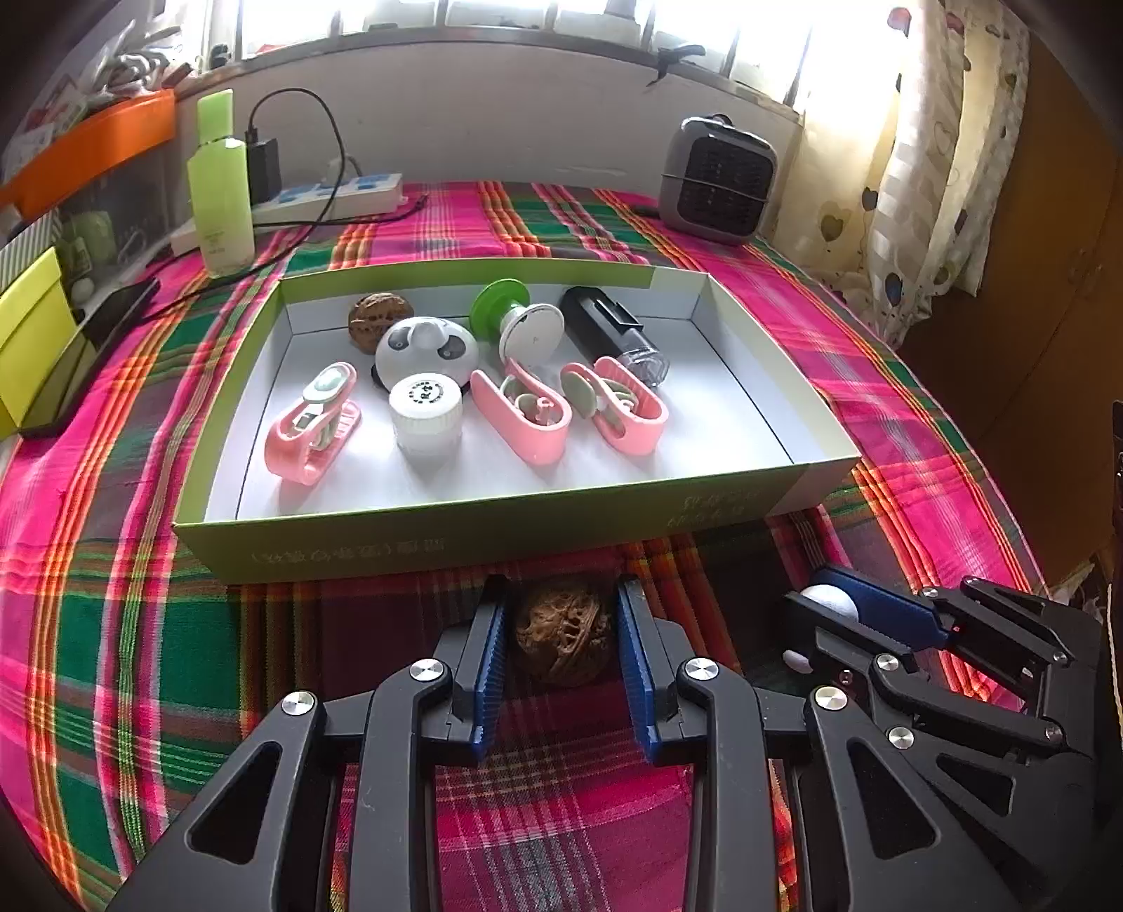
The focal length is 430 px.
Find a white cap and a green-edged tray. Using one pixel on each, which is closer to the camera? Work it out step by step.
White cap: at (425, 411), depth: about 14.3 cm
Green-edged tray: at (492, 534), depth: about 11.6 cm
Comparison: 11.6 < 14.3
Closer: green-edged tray
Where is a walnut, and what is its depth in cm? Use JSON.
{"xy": [563, 642], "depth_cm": 9.9}
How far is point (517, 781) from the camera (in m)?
0.095
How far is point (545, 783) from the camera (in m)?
0.095
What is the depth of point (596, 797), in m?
0.094
